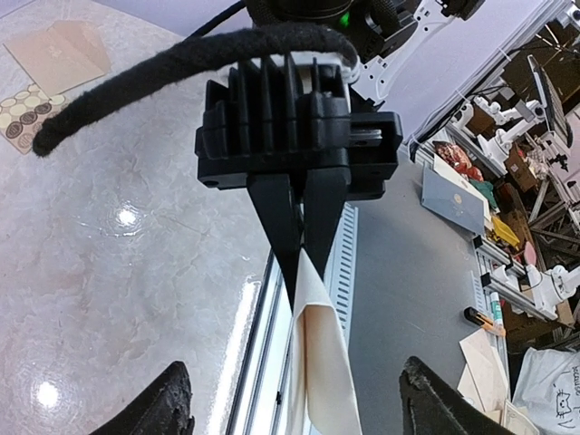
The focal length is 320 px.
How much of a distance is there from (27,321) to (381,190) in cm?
33.4

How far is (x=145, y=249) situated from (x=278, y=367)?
0.659 feet

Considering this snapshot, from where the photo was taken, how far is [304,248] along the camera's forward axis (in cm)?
14.3

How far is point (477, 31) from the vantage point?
0.54 meters

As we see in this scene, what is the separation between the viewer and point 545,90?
1.566 feet

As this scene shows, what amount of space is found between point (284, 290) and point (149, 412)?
1.096ft

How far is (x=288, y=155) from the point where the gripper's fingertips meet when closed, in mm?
88

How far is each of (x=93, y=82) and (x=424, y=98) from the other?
709 mm

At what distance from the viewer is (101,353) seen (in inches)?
9.98

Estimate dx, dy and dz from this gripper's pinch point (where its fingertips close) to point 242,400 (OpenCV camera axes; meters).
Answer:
(-0.052, 0.140, 0.204)

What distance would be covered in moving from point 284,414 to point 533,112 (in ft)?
2.92

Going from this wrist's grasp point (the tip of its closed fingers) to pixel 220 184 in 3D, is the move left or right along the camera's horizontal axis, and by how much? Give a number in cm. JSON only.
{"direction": "left", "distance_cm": 3.6}

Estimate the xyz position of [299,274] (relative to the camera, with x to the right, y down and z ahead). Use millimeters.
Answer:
(4, 24, 138)

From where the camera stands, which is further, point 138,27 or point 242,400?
point 138,27

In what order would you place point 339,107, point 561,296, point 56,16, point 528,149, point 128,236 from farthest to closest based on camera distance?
point 528,149 → point 561,296 → point 56,16 → point 128,236 → point 339,107

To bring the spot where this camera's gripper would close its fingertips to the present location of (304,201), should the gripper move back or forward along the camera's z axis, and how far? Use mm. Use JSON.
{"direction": "forward", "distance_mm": 44}

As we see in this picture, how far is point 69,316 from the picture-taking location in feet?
0.83

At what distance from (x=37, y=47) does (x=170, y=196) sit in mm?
407

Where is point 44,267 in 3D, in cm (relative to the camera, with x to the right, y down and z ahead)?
(-25.6, 5.1, 26.2)

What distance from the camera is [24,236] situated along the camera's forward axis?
0.26 meters

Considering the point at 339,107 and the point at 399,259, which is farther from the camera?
the point at 399,259

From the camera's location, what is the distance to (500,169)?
1151 mm

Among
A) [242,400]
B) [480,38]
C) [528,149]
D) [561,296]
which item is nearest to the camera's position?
[242,400]

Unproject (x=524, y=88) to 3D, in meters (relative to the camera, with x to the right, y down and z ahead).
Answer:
(0.576, -0.321, 0.600)

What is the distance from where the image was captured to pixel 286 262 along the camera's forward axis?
0.15 metres

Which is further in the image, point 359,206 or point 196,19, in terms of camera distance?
point 196,19

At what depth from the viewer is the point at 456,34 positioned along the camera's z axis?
0.56 metres
